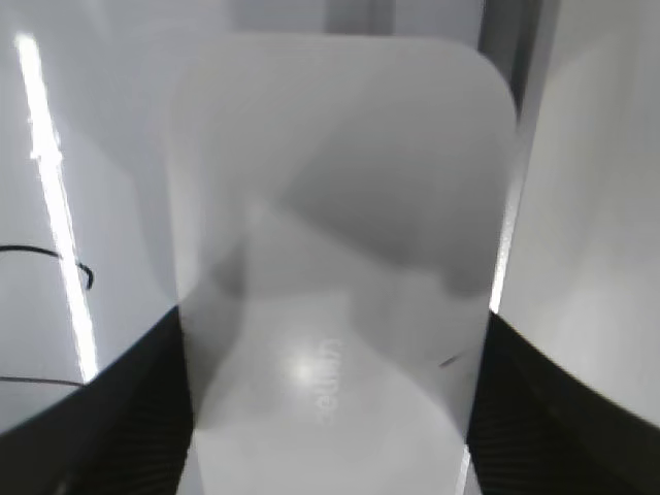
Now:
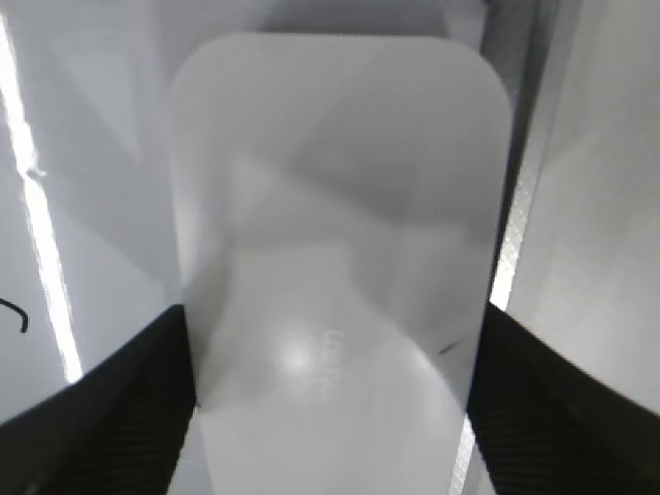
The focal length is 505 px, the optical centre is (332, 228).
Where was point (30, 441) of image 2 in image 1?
on the gripper
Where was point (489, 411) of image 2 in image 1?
on the gripper
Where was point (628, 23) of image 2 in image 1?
[608, 14]
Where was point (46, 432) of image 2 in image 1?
on the gripper
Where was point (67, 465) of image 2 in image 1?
on the gripper
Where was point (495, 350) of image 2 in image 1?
on the gripper
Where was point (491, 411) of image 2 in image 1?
on the gripper
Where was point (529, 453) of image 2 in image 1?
on the gripper
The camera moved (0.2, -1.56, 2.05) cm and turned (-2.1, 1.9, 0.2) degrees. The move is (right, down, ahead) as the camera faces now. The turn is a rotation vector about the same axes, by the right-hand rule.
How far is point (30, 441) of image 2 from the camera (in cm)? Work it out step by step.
Match in image 1: it moves with the camera, so can't triangulate
Depth ≈ 6.8 cm
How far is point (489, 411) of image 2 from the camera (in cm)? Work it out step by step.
Match in image 1: it moves with the camera, so can't triangulate
Depth ≈ 10.3 cm
